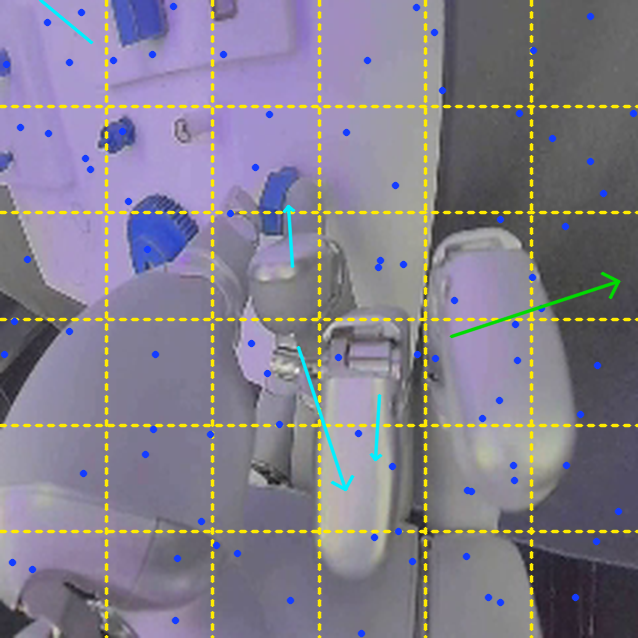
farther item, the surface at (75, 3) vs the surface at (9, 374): the surface at (9, 374)
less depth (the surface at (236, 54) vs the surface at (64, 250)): the surface at (236, 54)
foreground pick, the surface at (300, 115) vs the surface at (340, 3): the surface at (340, 3)
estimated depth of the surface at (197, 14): 114 millimetres
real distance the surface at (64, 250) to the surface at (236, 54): 267 millimetres
